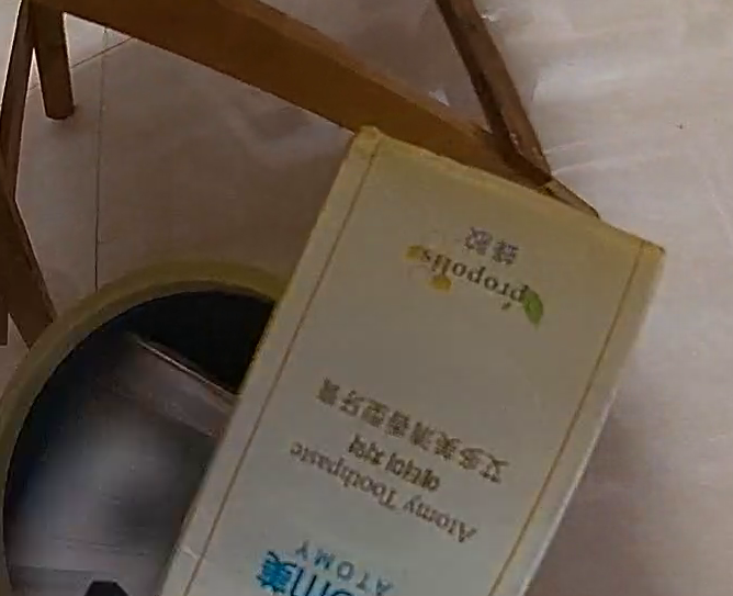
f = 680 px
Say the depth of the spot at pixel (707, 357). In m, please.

0.463 m

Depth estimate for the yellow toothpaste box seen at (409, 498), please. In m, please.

0.087 m

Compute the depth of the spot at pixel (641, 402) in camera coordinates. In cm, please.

46.4 cm

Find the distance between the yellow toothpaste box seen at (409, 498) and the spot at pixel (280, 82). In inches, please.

9.6 in

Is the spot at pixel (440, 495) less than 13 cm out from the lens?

yes

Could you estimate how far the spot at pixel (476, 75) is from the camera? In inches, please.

17.2 in

